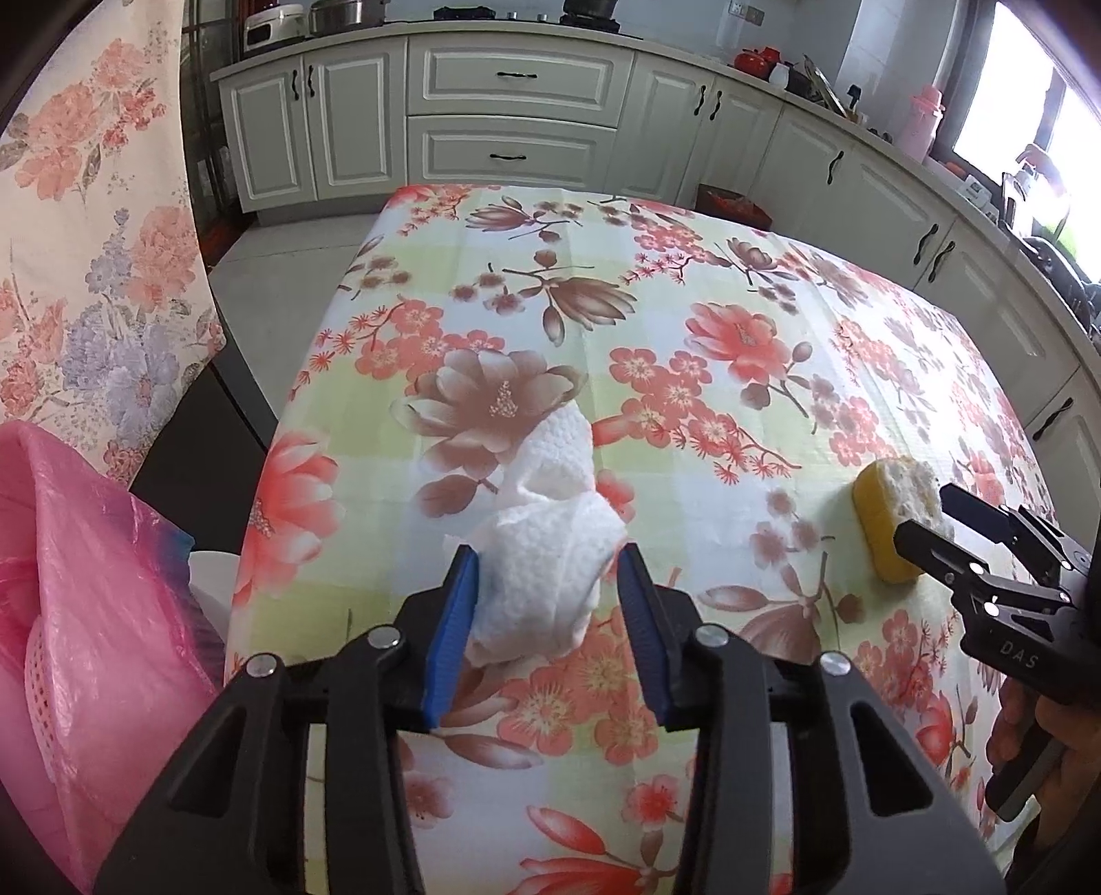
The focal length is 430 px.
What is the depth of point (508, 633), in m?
0.11
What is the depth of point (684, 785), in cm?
11.4
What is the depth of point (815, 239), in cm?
102.9
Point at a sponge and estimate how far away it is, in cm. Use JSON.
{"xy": [896, 489], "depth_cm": 16.1}
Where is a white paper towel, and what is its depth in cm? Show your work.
Location: (552, 535)
Endpoints: (489, 519), (606, 569)
Apparent span = √((606 − 489)² + (569 − 519)²) = 127 px
Real span ≈ 3.6 cm
Distance from the camera = focal length × real span ÷ apparent span = 430 × 3.6 ÷ 127 = 12.2 cm
